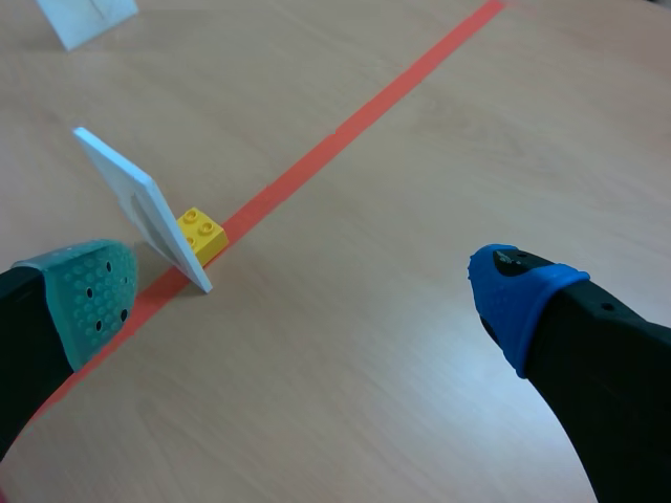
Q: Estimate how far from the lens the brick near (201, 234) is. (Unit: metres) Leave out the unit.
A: 0.289
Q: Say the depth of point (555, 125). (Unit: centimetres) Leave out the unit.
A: 36.8
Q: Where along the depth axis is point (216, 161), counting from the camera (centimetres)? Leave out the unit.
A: 35.1
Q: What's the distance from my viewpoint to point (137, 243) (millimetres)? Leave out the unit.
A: 310
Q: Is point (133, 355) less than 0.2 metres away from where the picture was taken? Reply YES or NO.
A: NO.
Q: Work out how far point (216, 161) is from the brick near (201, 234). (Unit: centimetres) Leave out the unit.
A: 9.0
